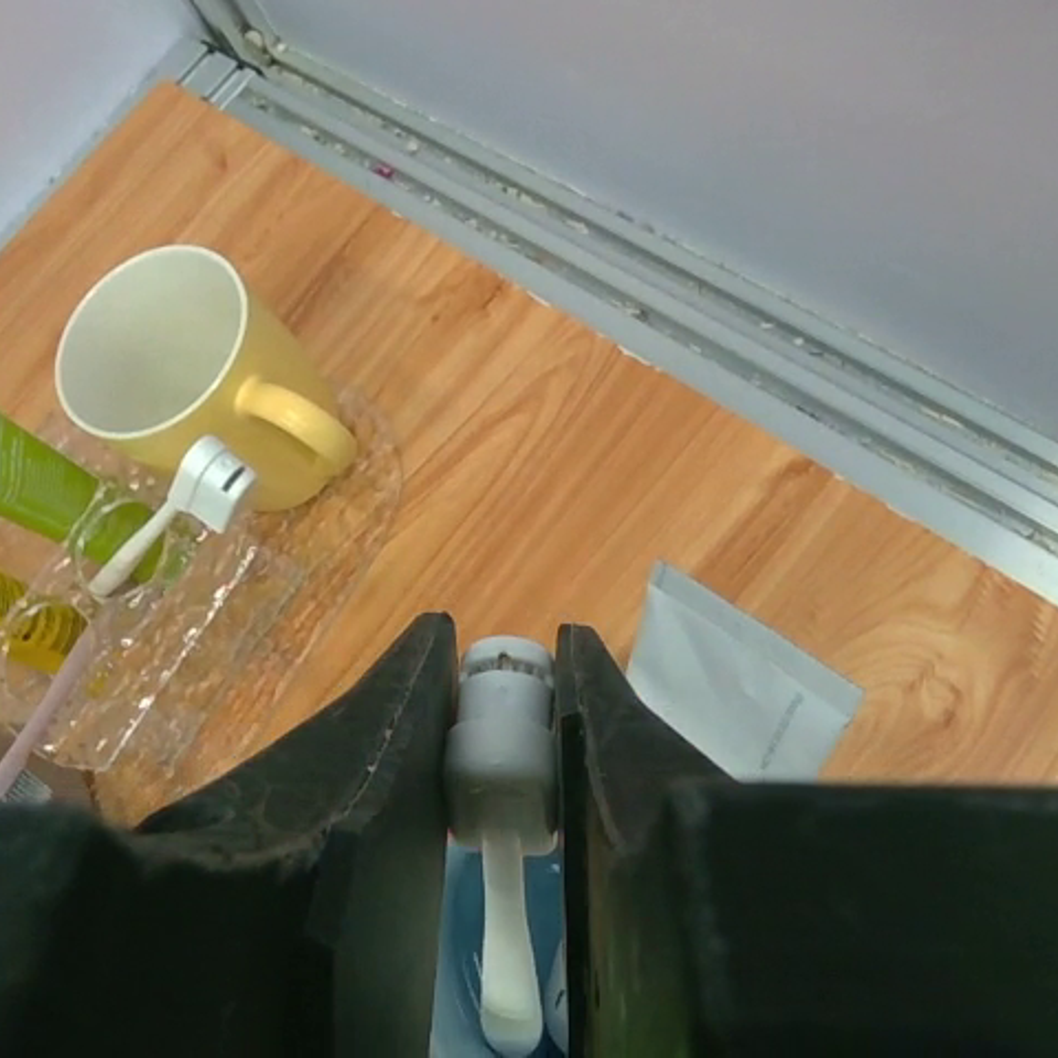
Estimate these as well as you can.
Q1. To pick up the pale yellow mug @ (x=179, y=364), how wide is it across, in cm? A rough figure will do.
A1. About 7 centimetres.

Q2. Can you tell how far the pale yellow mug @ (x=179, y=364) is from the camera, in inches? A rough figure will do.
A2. Close to 15 inches.

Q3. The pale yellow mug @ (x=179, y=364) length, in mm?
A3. Estimated 116 millimetres.

